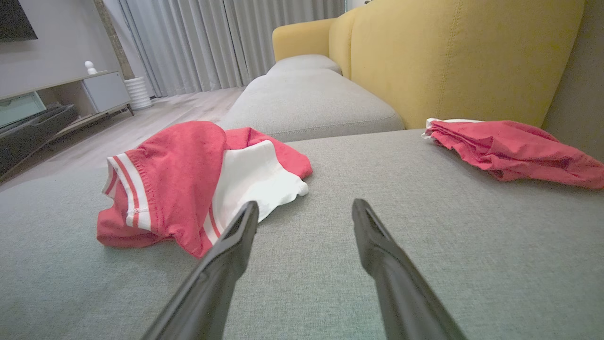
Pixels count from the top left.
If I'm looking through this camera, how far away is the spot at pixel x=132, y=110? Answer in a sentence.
The camera is separated from the spot at pixel x=132, y=110 by 2880 mm.
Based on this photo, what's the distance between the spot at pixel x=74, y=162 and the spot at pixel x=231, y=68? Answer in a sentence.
The segment joining the spot at pixel x=74, y=162 and the spot at pixel x=231, y=68 has a length of 2420 mm.
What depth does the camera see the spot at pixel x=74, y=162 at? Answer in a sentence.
The distance between the lens and the spot at pixel x=74, y=162 is 1596 mm.
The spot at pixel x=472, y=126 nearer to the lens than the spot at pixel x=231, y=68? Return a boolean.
True
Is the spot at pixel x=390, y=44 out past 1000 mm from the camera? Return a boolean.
False
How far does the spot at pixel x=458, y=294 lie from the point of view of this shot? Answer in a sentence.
The z-distance from the camera to the spot at pixel x=458, y=294 is 164 mm.
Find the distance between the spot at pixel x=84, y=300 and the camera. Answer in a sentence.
The distance from the camera to the spot at pixel x=84, y=300 is 190 mm.
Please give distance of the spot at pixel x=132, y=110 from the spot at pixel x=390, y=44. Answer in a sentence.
Measured point to point, the spot at pixel x=132, y=110 and the spot at pixel x=390, y=44 are 3261 mm apart.
